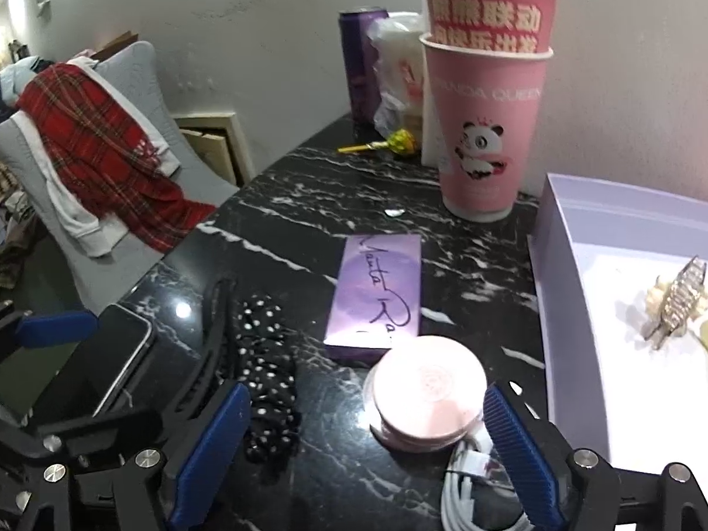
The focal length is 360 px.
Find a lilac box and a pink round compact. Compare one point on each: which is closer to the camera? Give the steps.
Lilac box: at (375, 303), depth ≈ 20.4 cm
Pink round compact: at (428, 385), depth ≈ 15.0 cm
Comparison: 15.0 < 20.4
Answer: pink round compact
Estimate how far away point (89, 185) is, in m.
0.570
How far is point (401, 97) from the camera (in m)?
0.320
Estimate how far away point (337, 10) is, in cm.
47.1
